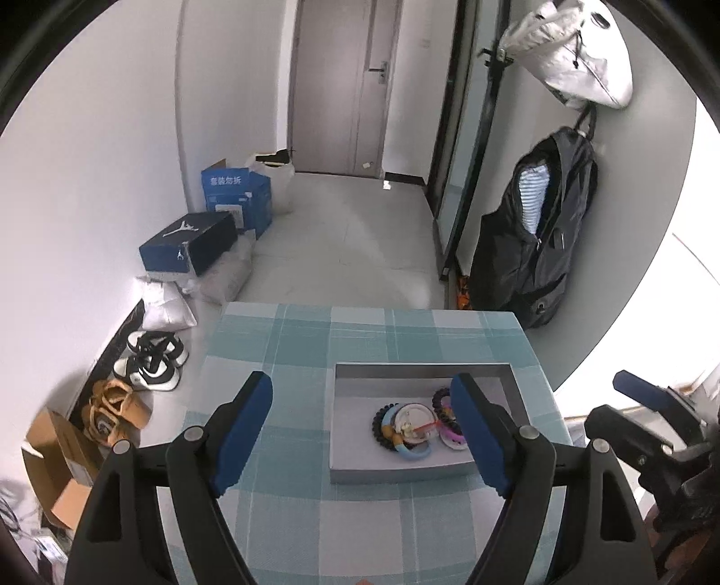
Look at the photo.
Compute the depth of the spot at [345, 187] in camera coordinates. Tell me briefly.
201.6 centimetres or so.
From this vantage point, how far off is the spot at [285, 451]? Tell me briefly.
About 23.0 centimetres.
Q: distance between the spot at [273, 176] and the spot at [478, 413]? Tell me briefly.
Around 153.0 centimetres.
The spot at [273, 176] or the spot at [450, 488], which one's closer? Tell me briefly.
the spot at [450, 488]
